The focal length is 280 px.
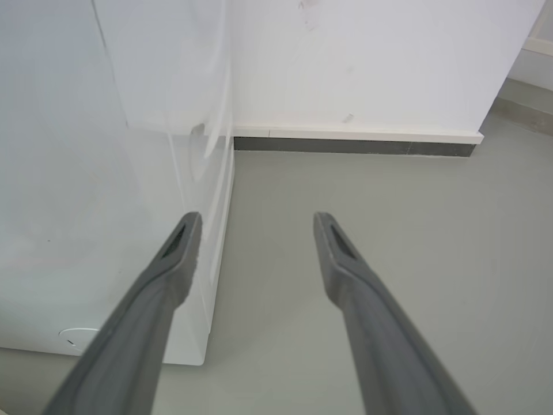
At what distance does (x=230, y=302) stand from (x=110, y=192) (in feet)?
1.23

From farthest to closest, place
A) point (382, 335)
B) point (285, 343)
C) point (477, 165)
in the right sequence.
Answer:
point (477, 165) → point (285, 343) → point (382, 335)

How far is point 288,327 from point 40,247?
14.66 inches

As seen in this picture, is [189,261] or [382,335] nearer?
[382,335]

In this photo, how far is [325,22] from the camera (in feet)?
2.04

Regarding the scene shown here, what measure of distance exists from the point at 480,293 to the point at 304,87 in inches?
22.57

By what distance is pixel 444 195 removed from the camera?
73.1 centimetres

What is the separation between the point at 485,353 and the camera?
1.479 ft

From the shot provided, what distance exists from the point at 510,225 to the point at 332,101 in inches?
19.58

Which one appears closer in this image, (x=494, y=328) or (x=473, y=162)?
(x=494, y=328)

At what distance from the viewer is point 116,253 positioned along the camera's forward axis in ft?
0.69

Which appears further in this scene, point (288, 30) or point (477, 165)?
point (477, 165)

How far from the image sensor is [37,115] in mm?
129

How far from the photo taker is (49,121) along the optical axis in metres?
0.13

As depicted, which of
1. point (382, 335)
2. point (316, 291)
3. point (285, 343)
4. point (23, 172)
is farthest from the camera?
point (316, 291)

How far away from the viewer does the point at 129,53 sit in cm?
13.7

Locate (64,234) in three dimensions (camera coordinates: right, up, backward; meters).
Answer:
(-0.153, -0.020, -0.192)

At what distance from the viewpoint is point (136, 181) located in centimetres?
16.1

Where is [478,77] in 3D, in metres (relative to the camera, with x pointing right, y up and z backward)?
(0.483, 0.312, -0.703)

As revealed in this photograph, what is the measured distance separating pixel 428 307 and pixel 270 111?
1.872 ft

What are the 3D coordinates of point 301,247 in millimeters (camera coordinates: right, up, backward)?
(50, -82, -593)

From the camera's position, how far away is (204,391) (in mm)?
392

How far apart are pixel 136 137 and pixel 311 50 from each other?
628mm
